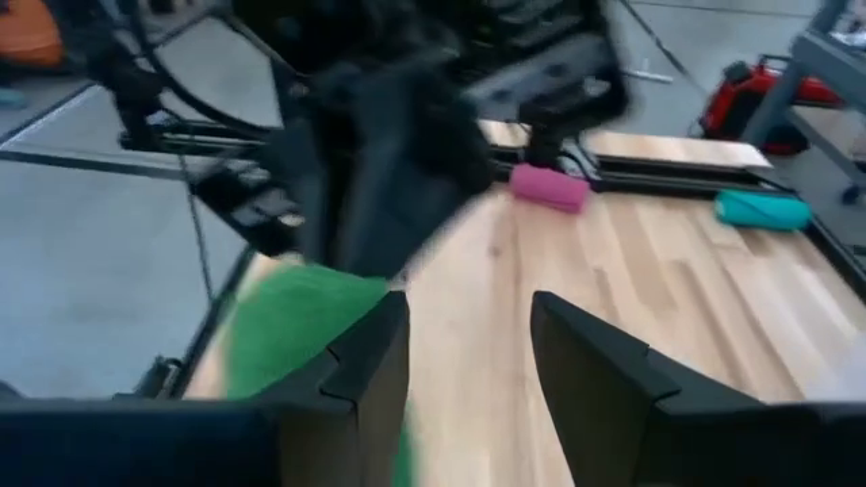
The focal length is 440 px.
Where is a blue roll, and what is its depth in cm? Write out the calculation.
Pixel: (767, 211)
Endpoints: (761, 228), (765, 194)
Size in the image = √((765 - 761)² + (228 - 194)²) = 34 px
True size ≈ 4.7 cm
Distance = focal length × true size / size in the image = 440 × 4.7 / 34 = 60.8 cm
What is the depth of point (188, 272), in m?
1.523
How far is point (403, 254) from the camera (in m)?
0.141
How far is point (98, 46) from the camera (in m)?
0.560
